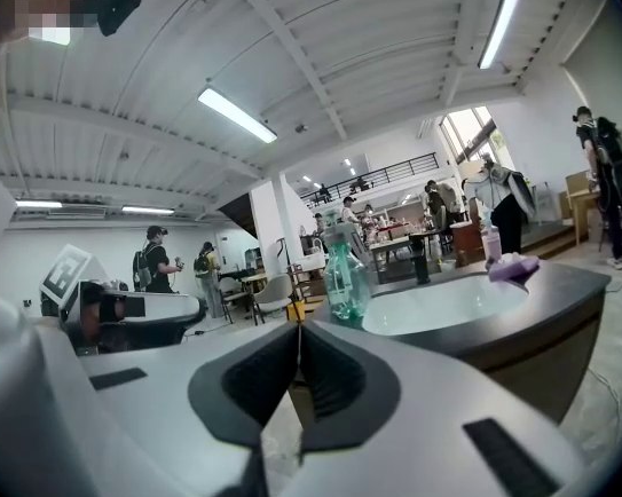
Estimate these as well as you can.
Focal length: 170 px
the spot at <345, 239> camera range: 0.492 m
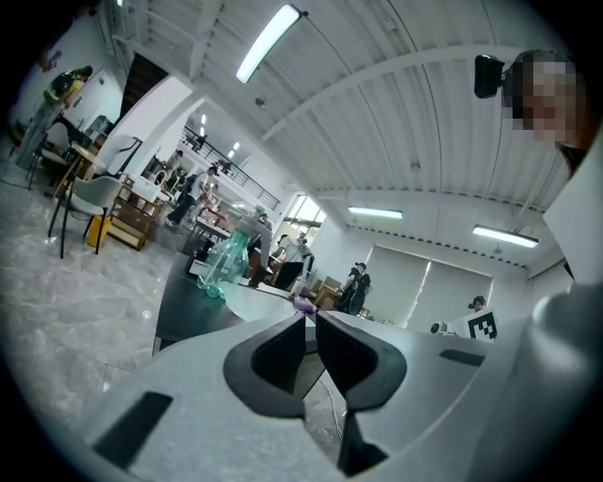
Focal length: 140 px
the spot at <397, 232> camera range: 3.588 m
